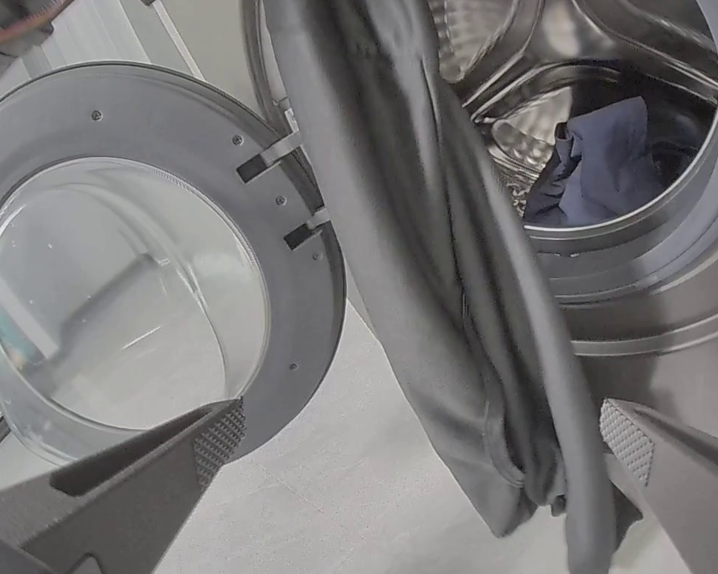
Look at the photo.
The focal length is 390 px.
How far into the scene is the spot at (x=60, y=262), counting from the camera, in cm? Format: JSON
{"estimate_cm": 33.5}

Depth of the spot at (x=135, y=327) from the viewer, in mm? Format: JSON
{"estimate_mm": 382}

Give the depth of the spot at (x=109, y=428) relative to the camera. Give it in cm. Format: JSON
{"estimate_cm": 41.6}

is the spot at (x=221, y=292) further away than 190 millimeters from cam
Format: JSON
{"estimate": true}

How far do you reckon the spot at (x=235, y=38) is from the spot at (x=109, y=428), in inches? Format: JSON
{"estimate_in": 17.6}

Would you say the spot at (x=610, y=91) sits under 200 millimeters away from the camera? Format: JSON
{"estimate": false}

